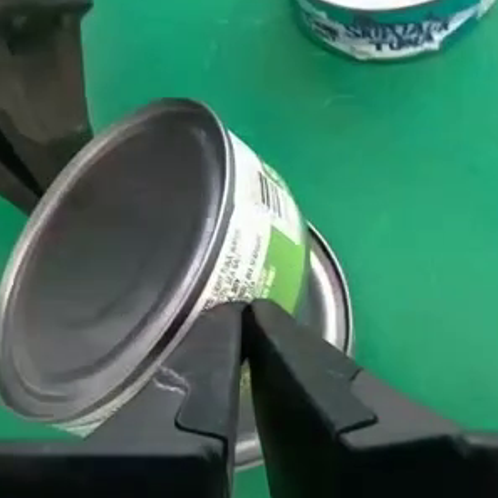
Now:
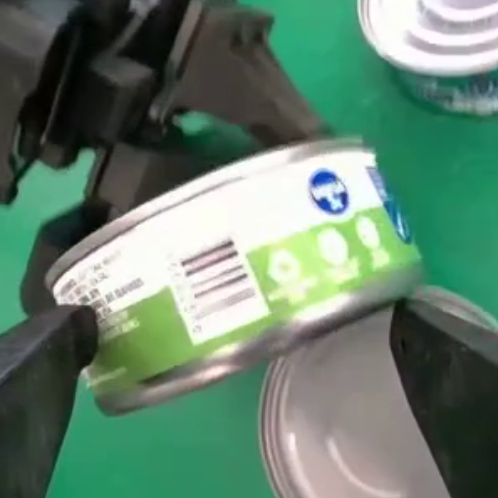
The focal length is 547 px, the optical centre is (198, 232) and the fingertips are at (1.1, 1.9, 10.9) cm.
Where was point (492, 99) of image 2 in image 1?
[370, 45]
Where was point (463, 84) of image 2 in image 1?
[349, 22]
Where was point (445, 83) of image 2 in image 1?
[333, 15]
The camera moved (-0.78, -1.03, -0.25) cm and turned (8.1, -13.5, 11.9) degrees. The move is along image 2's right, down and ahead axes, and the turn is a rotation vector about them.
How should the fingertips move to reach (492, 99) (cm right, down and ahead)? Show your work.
Same point in image 1: (370, 45)
Lens distortion: small
With the camera's turn undone = (370, 45) rotated by (-8.1, 13.5, -11.9) degrees = (475, 67)
Shift in y = 67 - 99 = -32 px
Pixels from centre = 67 - 232 = -165 px
Depth = (focal length · move down - pixels from centre · move ahead) / shift = (547 · (-1.03) - (-165) · (-0.25)) / (-32) = (-563.41 - 41.25) / (-32) = -604.66 / (-32) = 18.9 cm
Right of the camera = (x - centre x) · depth / focal length = (492 - 198) · 18.9 / 547 = 10.2 cm
Down from the camera = (y - centre y) · depth / focal length = (99 - 232) · 18.9 / 547 = -4.6 cm
Offset = (right, down, depth) - fingertips = (10.2, -4.6, 18.9) - (1.1, 1.9, 10.9) = (9.1, -6.5, 8.0) cm
Would closing now pinch that exact spot? no
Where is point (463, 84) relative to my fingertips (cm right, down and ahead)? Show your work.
Same point in image 1: (349, 22)
Lens distortion: small
With the camera's turn undone = (349, 22) rotated by (-8.1, 13.5, -11.9) degrees = (445, 52)
Shift in y = 52 - 84 = -32 px
Pixels from centre = 52 - 232 = -180 px
Depth = (focal length · move down - pixels from centre · move ahead) / shift = (547 · (-1.03) - (-180) · (-0.25)) / (-32) = (-563.41 - 45) / (-32) = -608.41 / (-32) = 19.0 cm
Right of the camera = (x - centre x) · depth / focal length = (463 - 198) · 19.0 / 547 = 9.2 cm
Down from the camera = (y - centre y) · depth / focal length = (84 - 232) · 19.0 / 547 = -5.1 cm
Offset = (right, down, depth) - fingertips = (9.2, -5.1, 19.0) - (1.1, 1.9, 10.9) = (8.1, -7.0, 8.1) cm
Would closing now pinch that exact spot? no
